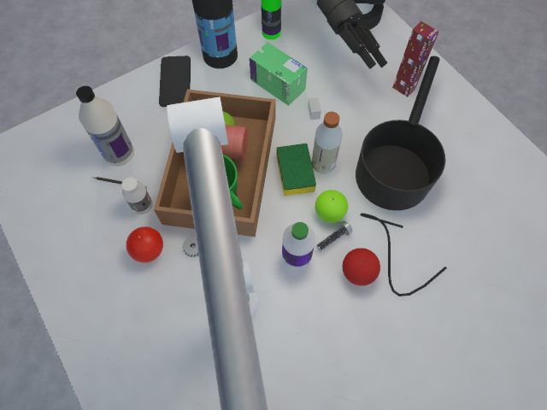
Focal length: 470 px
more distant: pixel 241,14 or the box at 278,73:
pixel 241,14
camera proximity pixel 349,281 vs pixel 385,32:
pixel 349,281
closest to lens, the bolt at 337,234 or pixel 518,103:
the bolt at 337,234
